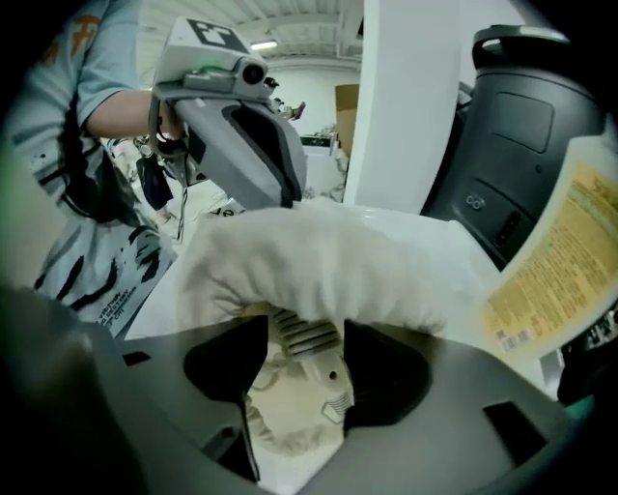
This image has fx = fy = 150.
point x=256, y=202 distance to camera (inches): 3.0
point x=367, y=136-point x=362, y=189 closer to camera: point x=367, y=136
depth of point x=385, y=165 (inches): 13.6
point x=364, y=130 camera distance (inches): 12.7
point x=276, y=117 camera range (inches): 3.8
